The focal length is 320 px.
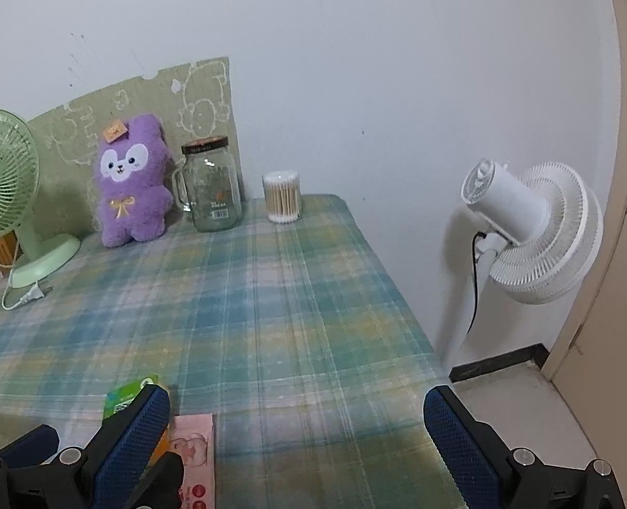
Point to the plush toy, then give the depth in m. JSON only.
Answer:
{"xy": [132, 184], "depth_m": 0.441}

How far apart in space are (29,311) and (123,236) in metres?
0.201

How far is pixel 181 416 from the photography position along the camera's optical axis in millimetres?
190

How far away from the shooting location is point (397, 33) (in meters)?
0.474

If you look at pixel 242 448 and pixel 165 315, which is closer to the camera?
pixel 242 448

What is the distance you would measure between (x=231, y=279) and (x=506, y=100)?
670mm

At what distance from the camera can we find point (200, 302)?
321 mm

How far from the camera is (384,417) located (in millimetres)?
195

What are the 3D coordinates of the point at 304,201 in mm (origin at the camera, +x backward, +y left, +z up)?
(-567, 15, 94)

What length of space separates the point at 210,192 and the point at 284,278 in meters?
0.195

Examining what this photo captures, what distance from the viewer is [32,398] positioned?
0.196m

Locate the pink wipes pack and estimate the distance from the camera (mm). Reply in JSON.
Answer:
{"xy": [194, 476], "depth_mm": 148}

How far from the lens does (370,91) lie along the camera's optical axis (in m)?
0.526

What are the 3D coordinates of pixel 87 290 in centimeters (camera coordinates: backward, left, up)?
(-35.8, 30.9, -4.0)

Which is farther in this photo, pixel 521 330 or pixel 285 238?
pixel 521 330

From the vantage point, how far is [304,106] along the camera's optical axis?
0.526m

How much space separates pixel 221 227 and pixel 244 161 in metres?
0.151

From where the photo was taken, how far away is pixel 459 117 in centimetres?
56.6

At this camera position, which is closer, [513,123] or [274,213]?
[274,213]
